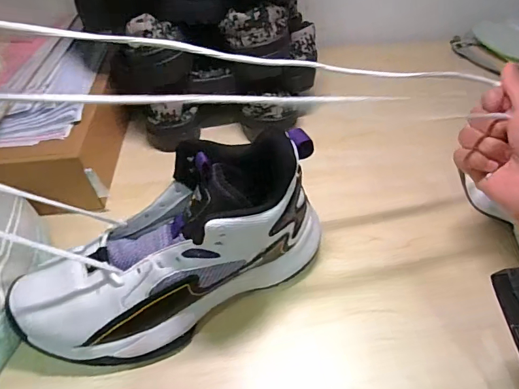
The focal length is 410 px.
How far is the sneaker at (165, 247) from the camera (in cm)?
34.8
